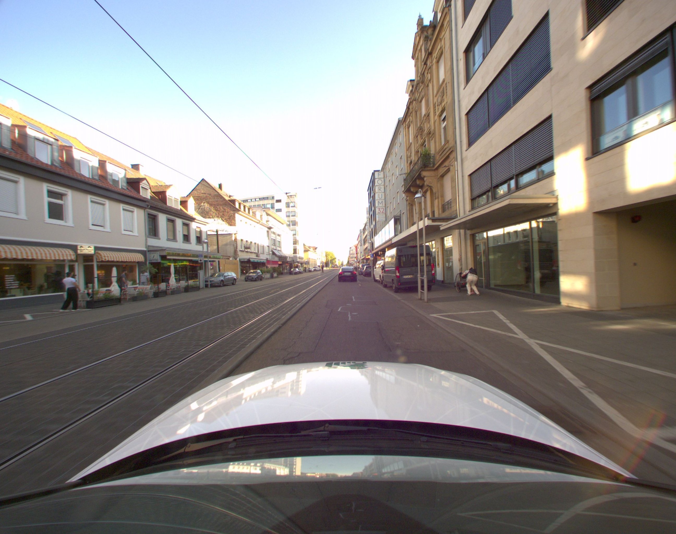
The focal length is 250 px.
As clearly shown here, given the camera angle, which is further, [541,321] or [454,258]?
[454,258]

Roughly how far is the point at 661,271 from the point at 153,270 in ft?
77.9

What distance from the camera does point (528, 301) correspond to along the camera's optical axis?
861cm

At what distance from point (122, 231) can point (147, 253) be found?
2.65 meters

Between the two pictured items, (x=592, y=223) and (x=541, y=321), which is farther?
(x=592, y=223)

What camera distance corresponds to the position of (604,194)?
6338mm

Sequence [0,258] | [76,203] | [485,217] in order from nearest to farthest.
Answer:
[485,217] < [0,258] < [76,203]

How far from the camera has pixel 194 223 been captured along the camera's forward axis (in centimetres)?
2807

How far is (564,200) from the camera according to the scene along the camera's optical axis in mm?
7499

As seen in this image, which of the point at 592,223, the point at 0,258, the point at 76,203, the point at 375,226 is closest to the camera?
the point at 592,223

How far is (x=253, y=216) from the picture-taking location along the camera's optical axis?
4753 cm

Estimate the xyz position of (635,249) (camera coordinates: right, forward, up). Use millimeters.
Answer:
(8090, 6982, 424)

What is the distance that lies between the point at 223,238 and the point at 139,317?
32.6 m

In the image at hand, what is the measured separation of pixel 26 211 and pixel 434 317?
2052 centimetres

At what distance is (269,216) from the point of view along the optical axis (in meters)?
60.7

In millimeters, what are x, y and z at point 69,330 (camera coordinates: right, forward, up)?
(-7318, 6771, -1715)

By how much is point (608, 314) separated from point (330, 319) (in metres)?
6.97

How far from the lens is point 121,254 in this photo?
18336 millimetres

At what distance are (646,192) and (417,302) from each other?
21.1ft

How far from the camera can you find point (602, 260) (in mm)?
6754

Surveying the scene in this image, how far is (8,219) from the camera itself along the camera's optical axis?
12501 mm

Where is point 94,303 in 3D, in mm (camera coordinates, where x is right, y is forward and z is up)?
(-12106, 12311, -1816)

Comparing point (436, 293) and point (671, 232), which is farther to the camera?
point (436, 293)
